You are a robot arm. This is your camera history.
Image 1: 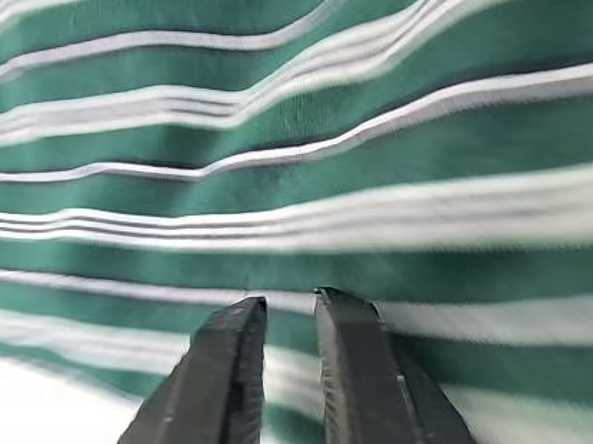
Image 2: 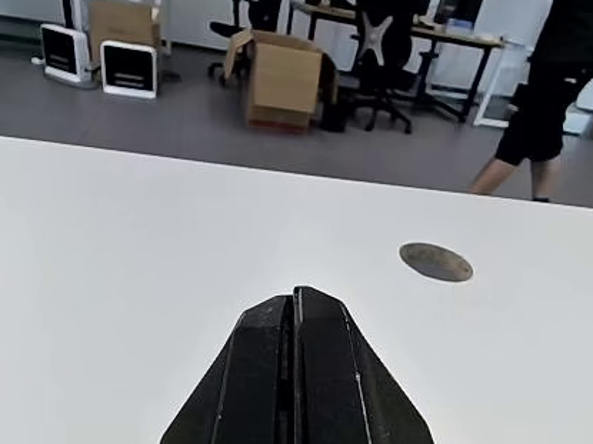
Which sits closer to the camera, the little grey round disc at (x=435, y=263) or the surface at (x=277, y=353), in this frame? surface at (x=277, y=353)
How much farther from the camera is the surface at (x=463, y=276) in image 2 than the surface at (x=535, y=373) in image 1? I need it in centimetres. 26.2
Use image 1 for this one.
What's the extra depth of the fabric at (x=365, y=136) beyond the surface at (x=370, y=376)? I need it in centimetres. 3.5
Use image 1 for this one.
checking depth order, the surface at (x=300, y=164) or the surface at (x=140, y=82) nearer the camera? surface at (x=300, y=164)
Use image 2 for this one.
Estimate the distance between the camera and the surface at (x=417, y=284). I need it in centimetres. 31.6
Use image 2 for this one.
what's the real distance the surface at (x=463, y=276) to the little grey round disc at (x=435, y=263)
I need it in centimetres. 2.3
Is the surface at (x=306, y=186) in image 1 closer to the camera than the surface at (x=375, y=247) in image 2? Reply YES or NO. YES.
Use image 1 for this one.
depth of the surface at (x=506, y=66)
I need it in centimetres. 8.2
